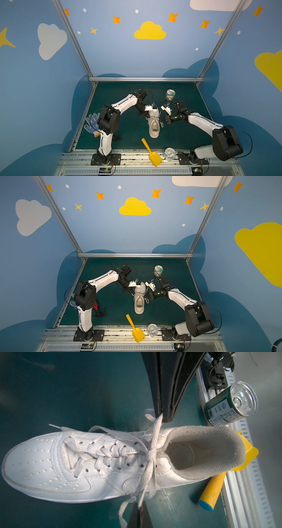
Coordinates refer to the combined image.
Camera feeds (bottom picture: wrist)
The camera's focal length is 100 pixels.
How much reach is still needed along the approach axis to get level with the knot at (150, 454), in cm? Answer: About 1.5 cm.
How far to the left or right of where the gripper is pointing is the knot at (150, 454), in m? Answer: 0.011 m right.
